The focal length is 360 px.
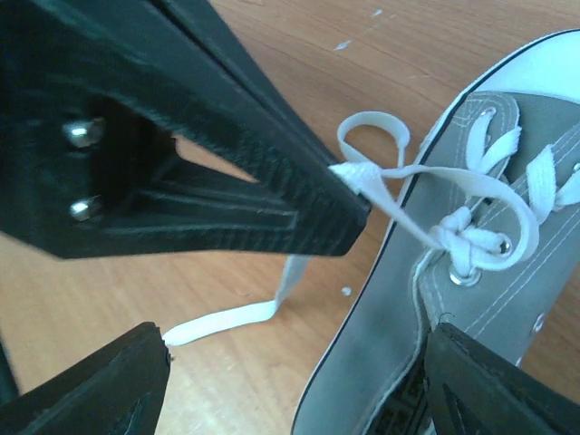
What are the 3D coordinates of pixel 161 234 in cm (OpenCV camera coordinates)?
(-3.1, 0.4, 8.6)

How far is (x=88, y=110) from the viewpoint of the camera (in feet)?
0.22

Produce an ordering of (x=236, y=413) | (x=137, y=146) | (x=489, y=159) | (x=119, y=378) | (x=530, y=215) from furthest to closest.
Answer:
(x=236, y=413) → (x=489, y=159) → (x=530, y=215) → (x=137, y=146) → (x=119, y=378)

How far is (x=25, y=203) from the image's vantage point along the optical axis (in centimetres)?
7.8

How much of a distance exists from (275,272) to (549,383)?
13.8cm

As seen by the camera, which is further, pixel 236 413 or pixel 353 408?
pixel 236 413

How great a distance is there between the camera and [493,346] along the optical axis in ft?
0.38

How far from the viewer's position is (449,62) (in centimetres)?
23.3

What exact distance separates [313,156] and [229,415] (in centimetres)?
15.7

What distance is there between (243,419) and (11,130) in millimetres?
167

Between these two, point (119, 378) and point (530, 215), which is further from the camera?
point (530, 215)

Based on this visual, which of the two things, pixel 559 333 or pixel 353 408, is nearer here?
pixel 353 408

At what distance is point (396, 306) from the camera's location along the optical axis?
0.439ft

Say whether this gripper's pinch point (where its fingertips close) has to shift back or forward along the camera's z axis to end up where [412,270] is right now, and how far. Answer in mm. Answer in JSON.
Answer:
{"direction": "forward", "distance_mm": 30}

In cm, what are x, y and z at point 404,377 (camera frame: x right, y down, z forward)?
(3.8, 5.4, 11.8)

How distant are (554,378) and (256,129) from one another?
168 millimetres

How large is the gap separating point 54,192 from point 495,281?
12.9cm

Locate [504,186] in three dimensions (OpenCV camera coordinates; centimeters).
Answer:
(7.3, -1.0, 12.0)

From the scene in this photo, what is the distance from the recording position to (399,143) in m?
0.22

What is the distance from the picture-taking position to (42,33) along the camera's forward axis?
0.06m

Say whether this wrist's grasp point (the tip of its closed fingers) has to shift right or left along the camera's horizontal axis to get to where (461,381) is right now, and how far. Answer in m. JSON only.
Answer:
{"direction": "right", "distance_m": 0.034}

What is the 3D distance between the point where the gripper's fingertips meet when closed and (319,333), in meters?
0.10

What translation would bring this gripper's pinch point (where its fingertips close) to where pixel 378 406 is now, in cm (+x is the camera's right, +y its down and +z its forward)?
(2.9, 3.1, 2.5)

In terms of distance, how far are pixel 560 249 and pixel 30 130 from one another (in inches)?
6.21

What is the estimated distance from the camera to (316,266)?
201mm

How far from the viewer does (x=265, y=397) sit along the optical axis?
180mm

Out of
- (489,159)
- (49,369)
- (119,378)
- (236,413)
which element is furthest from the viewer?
(49,369)
